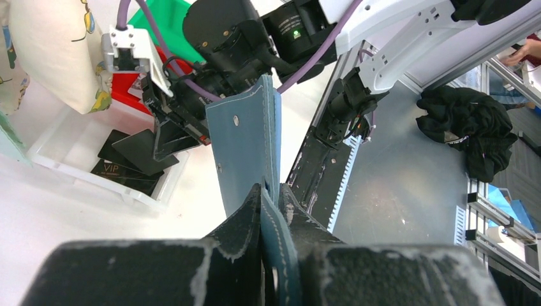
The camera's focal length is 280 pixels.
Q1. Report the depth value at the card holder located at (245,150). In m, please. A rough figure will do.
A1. Around 0.16 meters.

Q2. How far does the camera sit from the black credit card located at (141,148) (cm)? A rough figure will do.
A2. Around 39 centimeters.

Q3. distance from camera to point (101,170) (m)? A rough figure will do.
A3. Around 0.42 meters.

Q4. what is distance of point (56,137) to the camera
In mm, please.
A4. Around 364 millimeters.

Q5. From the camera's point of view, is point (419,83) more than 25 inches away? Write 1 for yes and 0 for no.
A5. 1

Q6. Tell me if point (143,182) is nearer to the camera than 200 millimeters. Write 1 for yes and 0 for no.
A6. 0

